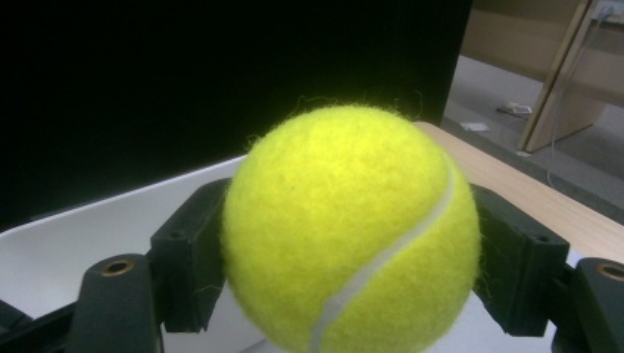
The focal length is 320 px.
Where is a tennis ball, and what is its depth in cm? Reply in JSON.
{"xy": [351, 227], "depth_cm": 6.3}
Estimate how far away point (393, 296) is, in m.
0.07
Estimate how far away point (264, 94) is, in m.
1.21
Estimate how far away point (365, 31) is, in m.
1.24
